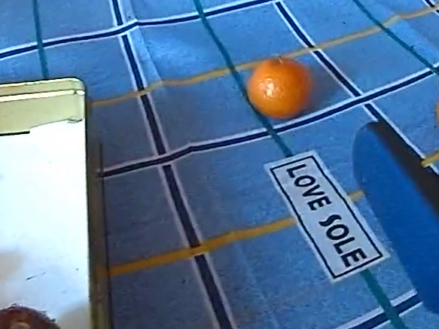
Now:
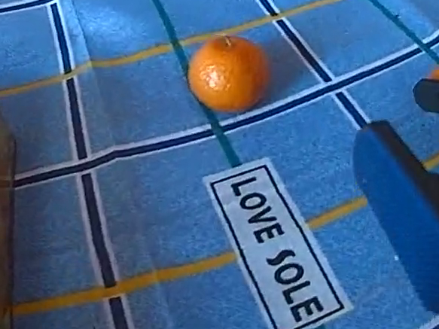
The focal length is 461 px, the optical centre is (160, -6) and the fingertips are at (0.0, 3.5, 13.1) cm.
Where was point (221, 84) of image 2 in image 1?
[277, 92]
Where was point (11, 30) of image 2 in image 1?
[87, 55]
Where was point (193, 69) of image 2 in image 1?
[252, 83]
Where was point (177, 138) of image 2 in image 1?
[240, 137]
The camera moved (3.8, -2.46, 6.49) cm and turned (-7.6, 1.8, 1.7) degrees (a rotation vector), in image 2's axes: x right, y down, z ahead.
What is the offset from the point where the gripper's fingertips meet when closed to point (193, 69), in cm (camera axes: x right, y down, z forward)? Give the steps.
Same point in image 1: (252, 83)
Lens distortion: small
Without the rotation = (252, 83) rotated by (7.6, -1.8, -1.7) degrees = (237, 18)
Shift in y = 18 − 69 = -51 px
Pixels from centre = 18 − (-6) = 24 px
Depth = (focal length × move down − pixels from centre × move ahead) ÷ shift = (461 × (-2.46) − 24 × 6.49) ÷ (-51) = (-1134.06 − 155.76) ÷ (-51) = -1289.82 ÷ (-51) = 25.3 cm
Right of the camera = (x − centre x) × depth ÷ focal length = (193 − 160) × 25.3 ÷ 461 = 1.8 cm
Down from the camera = (y − centre y) × depth ÷ focal length = (69 − (-6)) × 25.3 ÷ 461 = 4.1 cm
From the fingertips = (right, down, depth) − fingertips = (1.8, 4.1, 25.3) − (0.0, 3.5, 13.1) = (1.8, 0.6, 12.2) cm
Between the fingers? no
